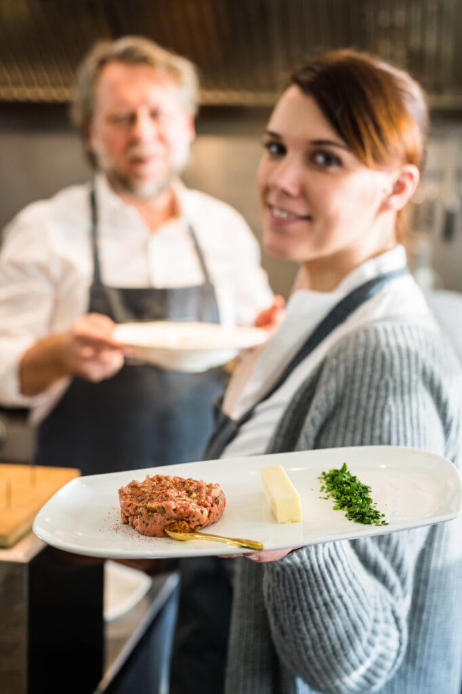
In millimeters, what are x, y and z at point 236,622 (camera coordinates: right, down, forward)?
(7, 403, 1030)

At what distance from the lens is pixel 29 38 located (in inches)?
108

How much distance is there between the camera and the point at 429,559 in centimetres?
99

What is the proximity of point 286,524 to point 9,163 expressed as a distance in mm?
2789

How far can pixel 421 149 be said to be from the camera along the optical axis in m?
1.16

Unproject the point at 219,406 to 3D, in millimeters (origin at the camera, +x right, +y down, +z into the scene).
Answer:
(-22, 112, 1331)

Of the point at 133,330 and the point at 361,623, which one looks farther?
the point at 133,330

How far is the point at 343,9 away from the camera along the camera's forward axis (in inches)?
98.0

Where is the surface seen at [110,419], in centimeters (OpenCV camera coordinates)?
(-37, 22, 216)

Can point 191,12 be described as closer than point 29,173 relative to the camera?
Yes

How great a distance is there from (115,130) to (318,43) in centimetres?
94

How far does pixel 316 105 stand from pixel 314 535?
724mm

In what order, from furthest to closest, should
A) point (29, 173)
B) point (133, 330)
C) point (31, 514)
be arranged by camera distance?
point (29, 173), point (133, 330), point (31, 514)

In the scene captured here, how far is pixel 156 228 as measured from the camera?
2.28 m

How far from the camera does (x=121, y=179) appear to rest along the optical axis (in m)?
2.20

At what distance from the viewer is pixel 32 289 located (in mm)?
2066

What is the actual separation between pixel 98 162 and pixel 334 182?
142 centimetres

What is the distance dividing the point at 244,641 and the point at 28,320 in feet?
4.30

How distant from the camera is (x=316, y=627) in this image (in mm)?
871

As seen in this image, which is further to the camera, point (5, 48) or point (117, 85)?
point (5, 48)

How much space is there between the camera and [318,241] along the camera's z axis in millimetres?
1132

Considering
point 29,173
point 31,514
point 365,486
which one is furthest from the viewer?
point 29,173

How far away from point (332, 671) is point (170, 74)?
1837mm
